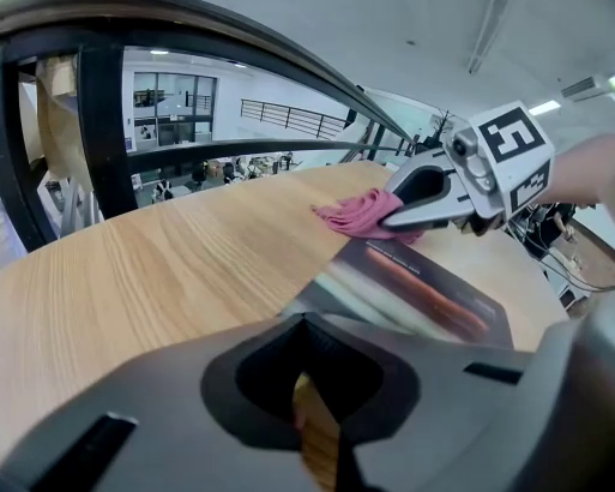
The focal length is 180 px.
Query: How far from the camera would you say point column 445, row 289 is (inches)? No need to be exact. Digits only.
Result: 7
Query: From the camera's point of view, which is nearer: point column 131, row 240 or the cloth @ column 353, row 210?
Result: point column 131, row 240
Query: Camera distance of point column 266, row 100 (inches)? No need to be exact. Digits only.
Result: 196
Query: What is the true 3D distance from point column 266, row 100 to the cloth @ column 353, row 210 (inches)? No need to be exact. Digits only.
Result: 279
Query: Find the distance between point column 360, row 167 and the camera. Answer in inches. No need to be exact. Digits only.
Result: 21
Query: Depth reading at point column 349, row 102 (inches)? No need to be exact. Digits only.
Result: 21
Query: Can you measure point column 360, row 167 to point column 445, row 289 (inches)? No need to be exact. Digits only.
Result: 19
